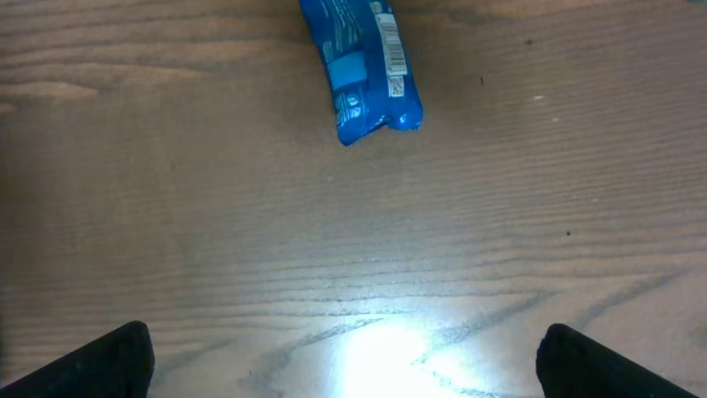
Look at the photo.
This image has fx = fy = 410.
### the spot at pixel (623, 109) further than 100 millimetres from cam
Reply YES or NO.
YES

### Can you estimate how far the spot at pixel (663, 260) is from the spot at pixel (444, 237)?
~144 millimetres

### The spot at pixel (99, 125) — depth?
~273 millimetres

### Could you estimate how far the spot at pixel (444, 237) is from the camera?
~273 millimetres

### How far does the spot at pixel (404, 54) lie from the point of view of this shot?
~241 millimetres

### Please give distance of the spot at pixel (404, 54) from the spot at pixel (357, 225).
~112 millimetres

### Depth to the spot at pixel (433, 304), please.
~276 millimetres

